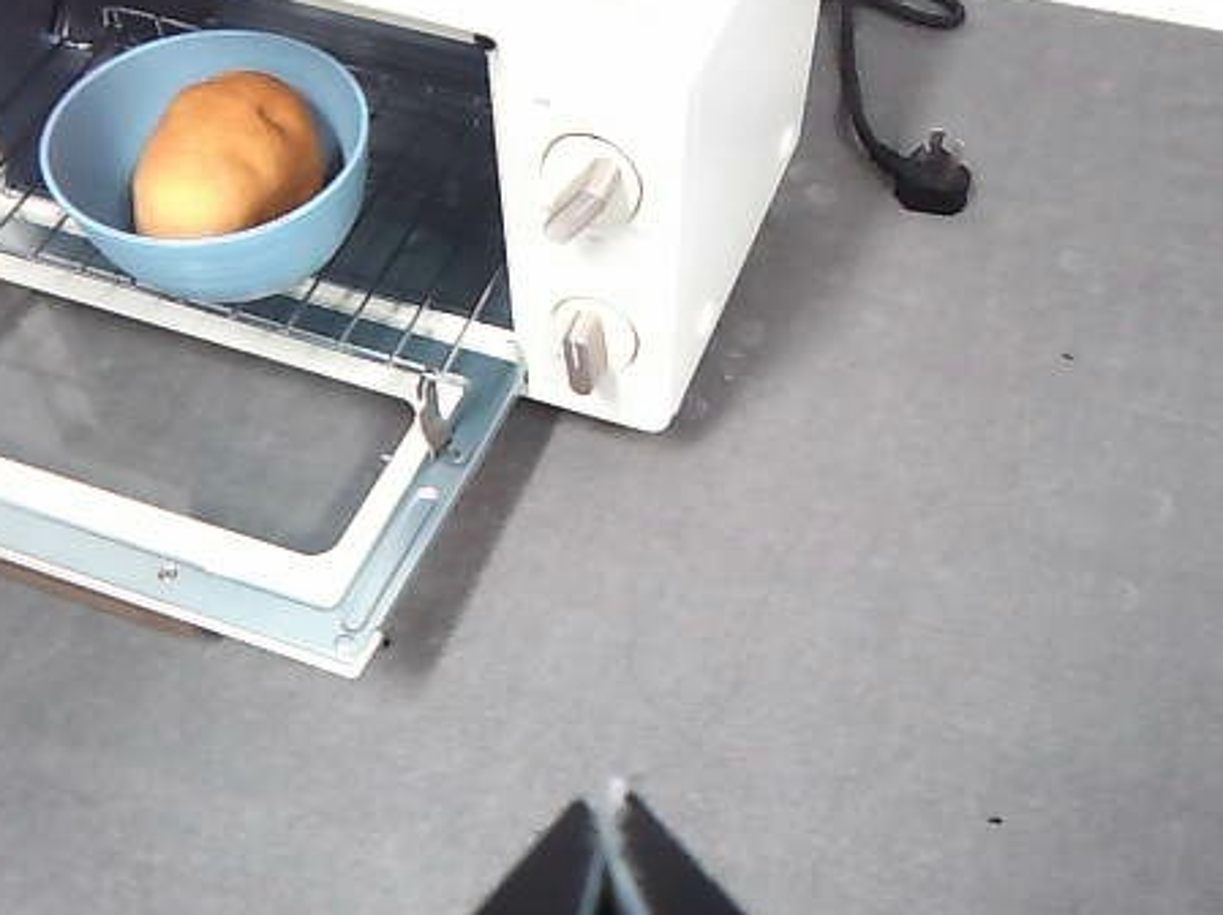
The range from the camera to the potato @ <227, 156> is 0.44 m.
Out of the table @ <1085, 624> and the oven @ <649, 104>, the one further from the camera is the table.
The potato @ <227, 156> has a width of 0.07 m.
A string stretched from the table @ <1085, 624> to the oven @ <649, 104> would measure 0.28 m.
